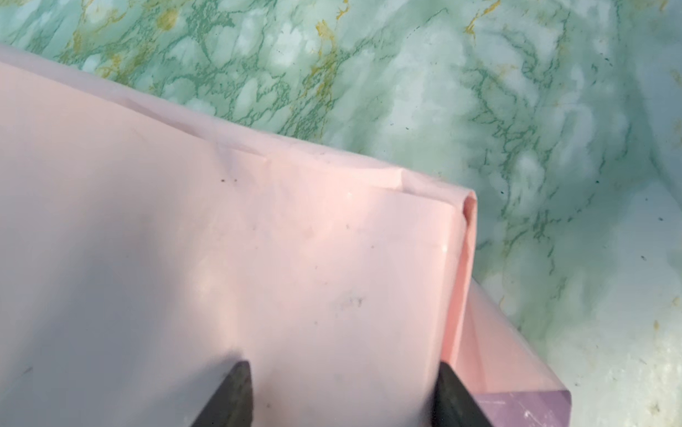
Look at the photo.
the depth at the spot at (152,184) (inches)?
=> 4.3 inches.
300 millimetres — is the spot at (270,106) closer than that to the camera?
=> Yes.
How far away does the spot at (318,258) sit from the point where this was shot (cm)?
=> 9.8 centimetres.
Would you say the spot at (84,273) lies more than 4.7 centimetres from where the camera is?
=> Yes.
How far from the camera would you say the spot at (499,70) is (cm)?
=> 18.1 centimetres.
